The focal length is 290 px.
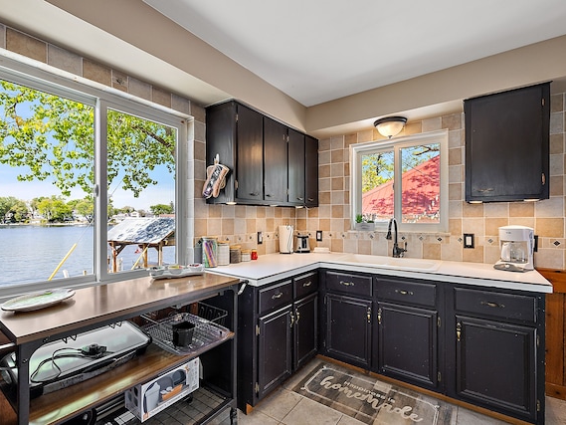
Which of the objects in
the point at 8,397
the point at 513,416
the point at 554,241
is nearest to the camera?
the point at 8,397

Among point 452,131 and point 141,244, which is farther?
point 452,131

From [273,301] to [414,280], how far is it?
1.07 m

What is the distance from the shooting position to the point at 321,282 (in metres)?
2.66

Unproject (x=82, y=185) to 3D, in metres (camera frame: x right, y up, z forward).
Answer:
(-1.28, 0.17, 1.84)

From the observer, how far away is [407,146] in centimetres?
300

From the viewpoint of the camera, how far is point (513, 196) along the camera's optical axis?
221 centimetres

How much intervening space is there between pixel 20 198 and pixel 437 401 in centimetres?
300

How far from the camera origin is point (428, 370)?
219 cm

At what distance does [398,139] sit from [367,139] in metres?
0.31

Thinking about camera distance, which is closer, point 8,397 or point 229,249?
point 8,397

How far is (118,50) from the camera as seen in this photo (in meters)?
1.65

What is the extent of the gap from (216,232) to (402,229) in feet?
6.00

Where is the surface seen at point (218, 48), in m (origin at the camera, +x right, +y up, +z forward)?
(-0.47, 1.18, 2.10)

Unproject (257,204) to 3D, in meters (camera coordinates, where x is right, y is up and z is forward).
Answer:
(-0.23, 0.07, 2.61)

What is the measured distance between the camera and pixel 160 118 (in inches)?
89.0

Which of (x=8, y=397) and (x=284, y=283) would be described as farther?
(x=284, y=283)

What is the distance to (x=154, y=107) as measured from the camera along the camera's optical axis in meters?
2.21

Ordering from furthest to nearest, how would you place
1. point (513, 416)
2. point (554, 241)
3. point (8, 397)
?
point (554, 241) → point (513, 416) → point (8, 397)

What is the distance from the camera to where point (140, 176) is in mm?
2166

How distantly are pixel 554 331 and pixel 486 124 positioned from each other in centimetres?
162

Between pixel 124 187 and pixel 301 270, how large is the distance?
1.48 metres

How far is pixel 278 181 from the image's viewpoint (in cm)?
285
